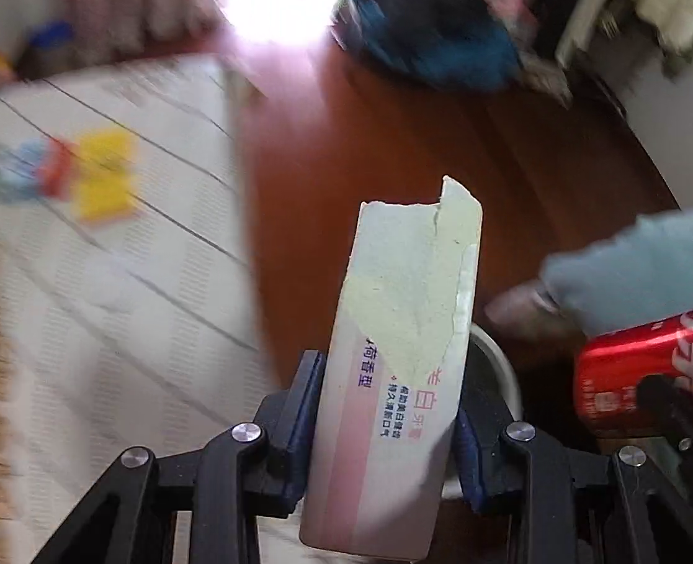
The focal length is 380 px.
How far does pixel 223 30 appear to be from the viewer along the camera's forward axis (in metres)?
1.083

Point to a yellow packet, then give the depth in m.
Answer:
[105,176], 0.294 m

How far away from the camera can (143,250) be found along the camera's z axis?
0.933 feet

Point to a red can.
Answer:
[673, 373]

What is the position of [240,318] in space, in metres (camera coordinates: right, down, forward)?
(-0.082, 0.029, 0.285)

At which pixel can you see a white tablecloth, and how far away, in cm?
[87, 272], 26.3 cm

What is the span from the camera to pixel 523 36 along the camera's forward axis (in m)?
1.070

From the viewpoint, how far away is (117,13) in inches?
31.52

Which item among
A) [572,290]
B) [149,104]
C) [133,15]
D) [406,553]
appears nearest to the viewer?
[406,553]

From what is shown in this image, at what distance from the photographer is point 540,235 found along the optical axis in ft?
3.358

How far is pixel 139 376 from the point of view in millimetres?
247

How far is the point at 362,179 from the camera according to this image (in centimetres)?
93.8

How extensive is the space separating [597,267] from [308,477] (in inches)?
17.11

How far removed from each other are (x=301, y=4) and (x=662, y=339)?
1.658 metres

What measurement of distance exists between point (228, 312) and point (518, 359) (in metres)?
0.574

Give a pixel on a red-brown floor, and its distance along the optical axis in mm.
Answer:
(378, 136), 1017 mm

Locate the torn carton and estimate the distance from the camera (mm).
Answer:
[400, 361], 96 mm

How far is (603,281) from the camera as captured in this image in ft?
1.227

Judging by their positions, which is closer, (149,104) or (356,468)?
(356,468)

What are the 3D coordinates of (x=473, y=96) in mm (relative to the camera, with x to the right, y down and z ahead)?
(458, -679, 1228)

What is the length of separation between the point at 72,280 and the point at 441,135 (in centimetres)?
107.5

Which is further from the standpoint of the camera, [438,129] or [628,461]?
[438,129]
